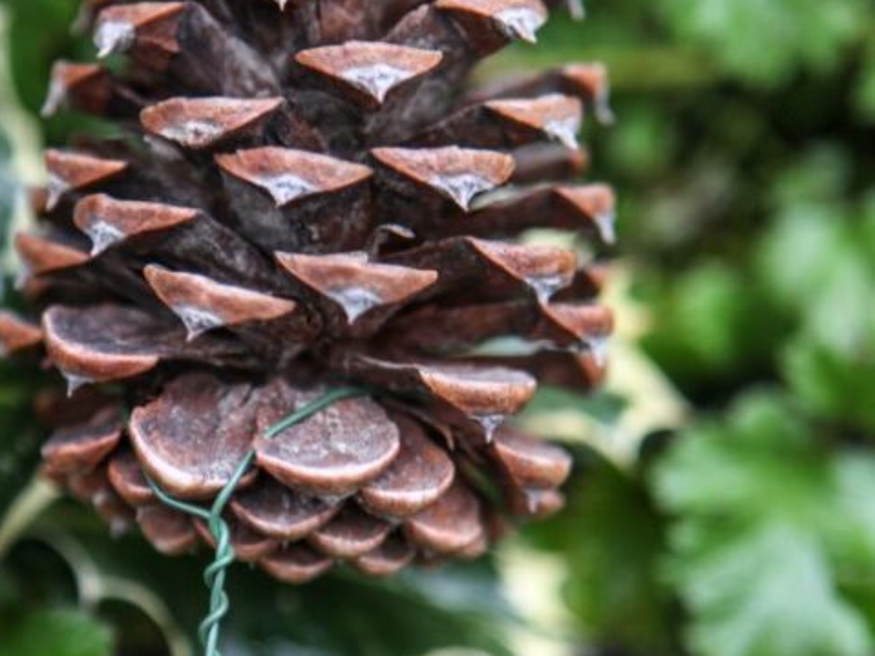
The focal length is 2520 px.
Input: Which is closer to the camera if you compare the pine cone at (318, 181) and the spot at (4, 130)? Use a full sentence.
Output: Depth-wise, of the pine cone at (318, 181) and the spot at (4, 130), the nearer is the pine cone at (318, 181).
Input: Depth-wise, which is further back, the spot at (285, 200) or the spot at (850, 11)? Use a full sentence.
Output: Checking the spot at (285, 200) against the spot at (850, 11), the farther from the camera turns out to be the spot at (850, 11).
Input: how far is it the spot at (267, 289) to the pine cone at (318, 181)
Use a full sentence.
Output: The estimated distance from the pine cone at (318, 181) to the spot at (267, 289) is 0.015m.
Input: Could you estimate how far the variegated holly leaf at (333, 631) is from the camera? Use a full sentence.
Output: The variegated holly leaf at (333, 631) sits 0.311m from the camera.
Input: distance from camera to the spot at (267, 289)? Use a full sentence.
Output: Seen from the camera, the spot at (267, 289) lies at a depth of 0.273m.
